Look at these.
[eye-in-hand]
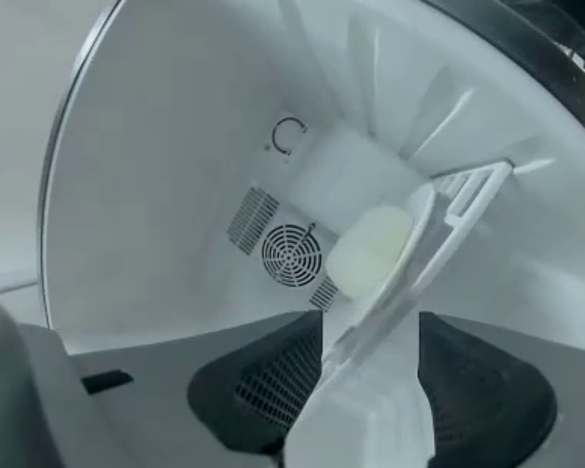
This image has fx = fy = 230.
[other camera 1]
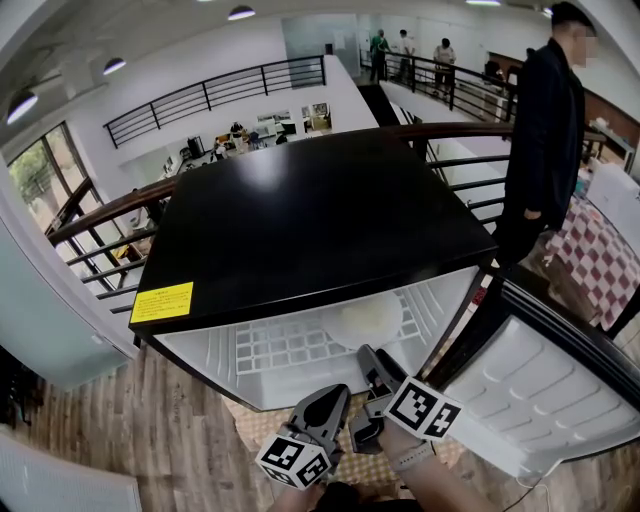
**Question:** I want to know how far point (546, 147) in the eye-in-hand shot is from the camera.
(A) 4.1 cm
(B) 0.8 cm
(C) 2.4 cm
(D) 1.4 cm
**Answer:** (A) 4.1 cm

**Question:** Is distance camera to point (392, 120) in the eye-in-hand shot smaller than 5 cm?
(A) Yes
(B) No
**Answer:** (B) No

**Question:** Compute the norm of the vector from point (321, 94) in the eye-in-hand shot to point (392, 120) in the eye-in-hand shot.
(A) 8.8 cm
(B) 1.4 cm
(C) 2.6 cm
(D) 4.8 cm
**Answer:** (A) 8.8 cm

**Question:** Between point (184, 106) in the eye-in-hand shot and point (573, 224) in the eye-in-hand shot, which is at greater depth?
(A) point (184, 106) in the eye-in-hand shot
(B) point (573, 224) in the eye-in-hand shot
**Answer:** (A) point (184, 106) in the eye-in-hand shot

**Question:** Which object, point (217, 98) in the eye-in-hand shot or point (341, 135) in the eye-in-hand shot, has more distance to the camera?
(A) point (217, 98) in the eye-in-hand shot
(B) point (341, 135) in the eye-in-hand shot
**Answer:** (B) point (341, 135) in the eye-in-hand shot

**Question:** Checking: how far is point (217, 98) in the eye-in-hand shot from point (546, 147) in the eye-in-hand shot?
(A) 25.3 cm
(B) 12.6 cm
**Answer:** (A) 25.3 cm

